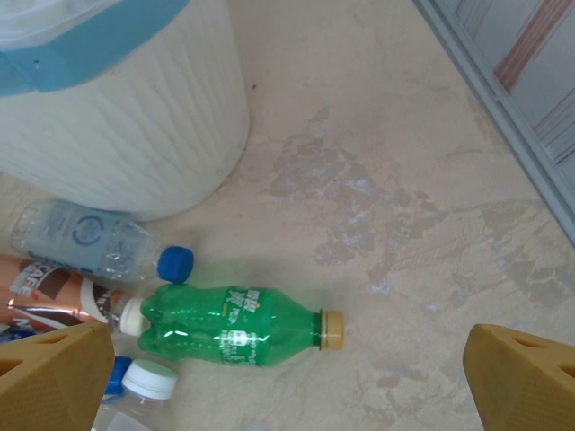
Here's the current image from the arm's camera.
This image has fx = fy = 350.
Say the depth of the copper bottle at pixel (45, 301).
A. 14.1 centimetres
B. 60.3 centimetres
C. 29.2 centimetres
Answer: C. 29.2 centimetres
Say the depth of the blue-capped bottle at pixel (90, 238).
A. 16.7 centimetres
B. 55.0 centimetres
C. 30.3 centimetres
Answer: C. 30.3 centimetres
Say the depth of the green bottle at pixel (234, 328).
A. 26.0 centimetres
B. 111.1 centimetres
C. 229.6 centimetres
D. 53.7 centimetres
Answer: A. 26.0 centimetres
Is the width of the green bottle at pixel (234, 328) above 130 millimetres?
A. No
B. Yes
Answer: A. No
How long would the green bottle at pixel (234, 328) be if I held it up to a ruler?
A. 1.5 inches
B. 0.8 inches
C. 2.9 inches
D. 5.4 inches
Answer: D. 5.4 inches
